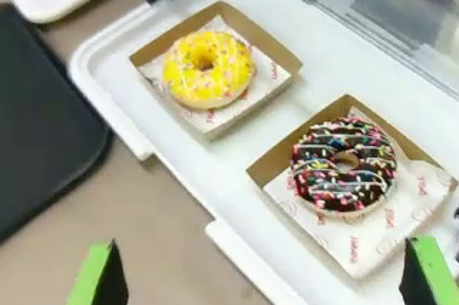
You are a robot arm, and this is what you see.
How wide do my fingers need to spread to hold the yellow-iced donut at pixel (207,70)?

0.093 meters

How wide do my fingers need to spread to hold the sprinkled chocolate donut at pixel (344,163)?

0.090 meters

Please tell me the depth of the yellow-iced donut at pixel (207,70) as seen from the camera.

0.524 meters

From this vantage point, how far off is the sprinkled chocolate donut at pixel (344,163)?

0.473 meters

